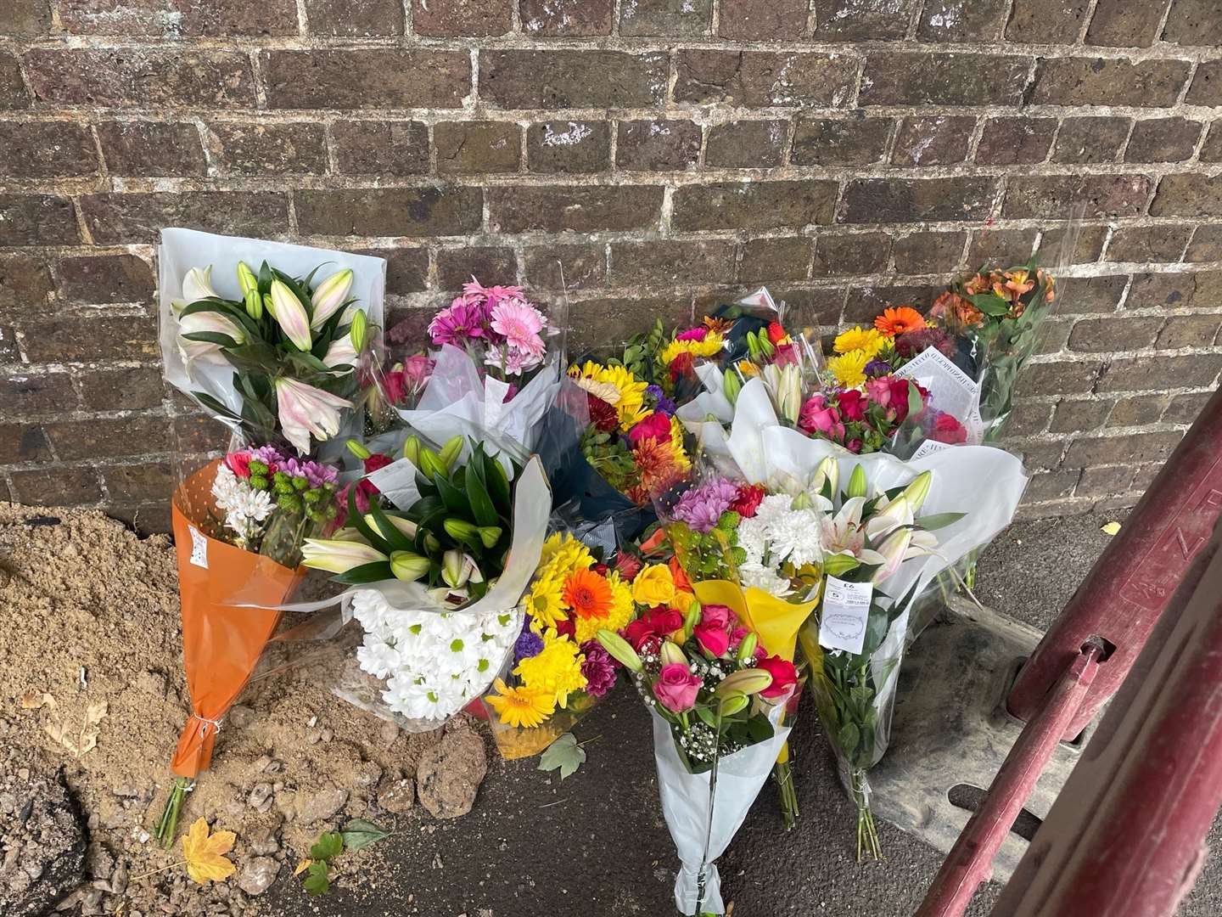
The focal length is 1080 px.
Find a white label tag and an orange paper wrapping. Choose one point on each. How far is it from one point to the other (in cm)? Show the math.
White label tag: pixel (844, 616), depth ≈ 103.8 cm
Orange paper wrapping: pixel (219, 620), depth ≈ 113.5 cm
Difference across the image ≈ 63.5 cm
Depth difference = 113.5 - 103.8 = 9.7 cm
Total distance = √(difference across the image² + depth difference²) = √(63.5² + 9.7²) = 64.2 cm
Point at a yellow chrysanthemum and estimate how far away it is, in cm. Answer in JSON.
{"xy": [554, 667], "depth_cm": 105.7}
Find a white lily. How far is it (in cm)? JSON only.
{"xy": [307, 413], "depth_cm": 110.4}
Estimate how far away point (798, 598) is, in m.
1.044
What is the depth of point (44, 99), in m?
1.114
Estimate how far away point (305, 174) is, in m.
1.201
